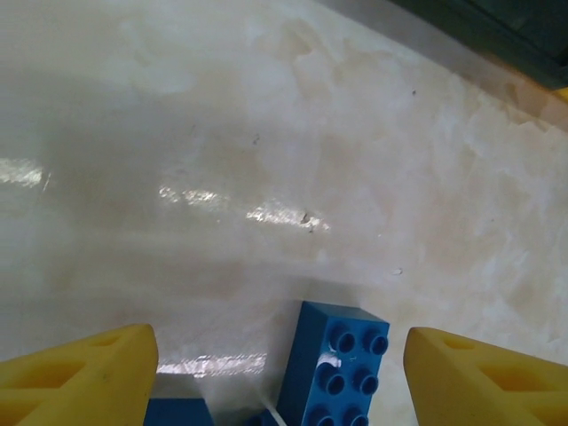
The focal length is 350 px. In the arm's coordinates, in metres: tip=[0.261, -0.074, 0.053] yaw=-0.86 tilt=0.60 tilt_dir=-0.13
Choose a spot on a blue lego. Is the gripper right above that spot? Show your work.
Blue lego: at (330, 383)
Spot straight below the gripper: (229, 299)
Offset right in the picture ≈ 0.034 m
Offset up in the picture ≈ -0.032 m
Picture right, in the arm's axes = (cos(yaw), sin(yaw)) = (cos(-0.86), sin(-0.86)) = (0.652, -0.758)
Picture up, in the arm's axes = (-sin(yaw), cos(yaw)) = (0.758, 0.652)
Move = offset right · picture right + offset up · picture up = 0.034 · (0.652, -0.758) + (-0.032) · (0.758, 0.652) = (-0.002, -0.047) m
Target = tip + move = (0.261, -0.074) + (-0.002, -0.047) = (0.259, -0.121) m
Distance to move = √((-0.002)² + (-0.047)²) = 0.047 m
Lined up (within 0.02 m)? 0.047 ≥ 0.02, so no
